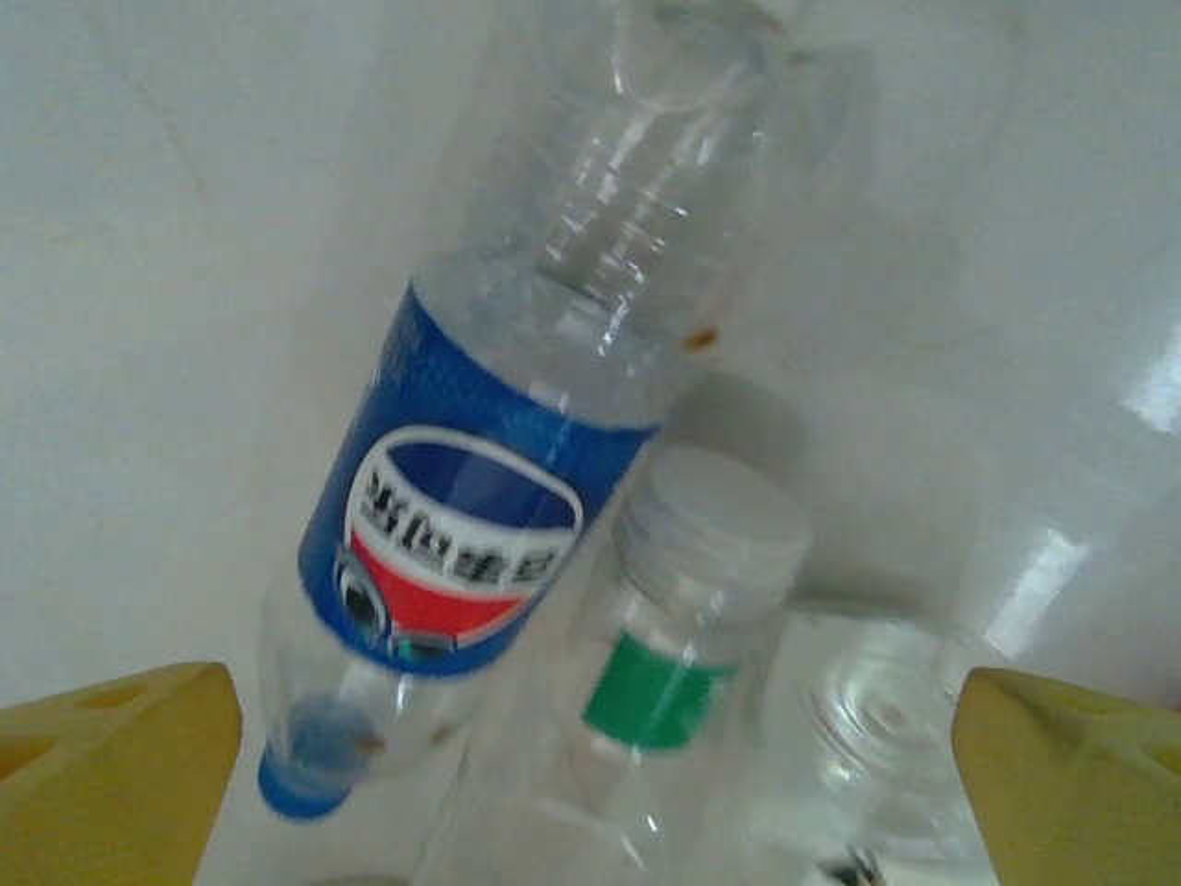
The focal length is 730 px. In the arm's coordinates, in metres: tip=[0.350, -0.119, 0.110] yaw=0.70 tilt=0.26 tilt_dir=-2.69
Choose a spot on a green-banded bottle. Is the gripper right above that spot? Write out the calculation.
Green-banded bottle: pixel (692, 628)
Where the gripper would land: (679, 469)
Error right in the picture ≈ 0.007 m
Error up in the picture ≈ -0.028 m
Picture right, in the arm's axes = (cos(yaw), sin(yaw)) = (cos(0.70), sin(0.70)) = (0.765, 0.644)
Picture up, in the arm's axes = (-sin(yaw), cos(yaw)) = (-0.644, 0.765)
Move = error right × picture right + error up × picture up = 0.007 × (0.765, 0.644) + (-0.028) × (-0.644, 0.765) = (0.023, -0.017) m
Target = tip + move = (0.350, -0.119) + (0.023, -0.017) = (0.373, -0.136) m
Distance to move = √(0.023² + (-0.017)²) = 0.029 m
Lined up (within 0.02 m)? 0.029 ≥ 0.02, so no
